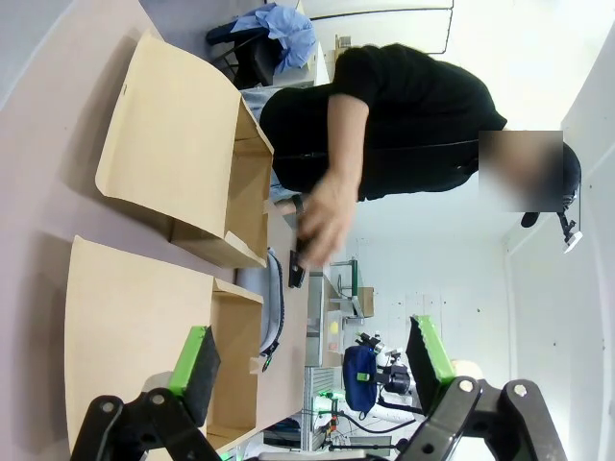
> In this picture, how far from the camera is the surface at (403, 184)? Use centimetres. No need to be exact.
86 centimetres or so.
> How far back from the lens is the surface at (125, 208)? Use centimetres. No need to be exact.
Approximately 37 centimetres.
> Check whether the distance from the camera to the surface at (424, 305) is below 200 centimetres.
no
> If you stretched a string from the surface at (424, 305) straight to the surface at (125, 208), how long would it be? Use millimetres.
My estimate is 3438 millimetres.
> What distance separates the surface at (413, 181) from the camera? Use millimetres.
Close to 843 millimetres.
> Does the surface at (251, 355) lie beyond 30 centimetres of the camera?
yes
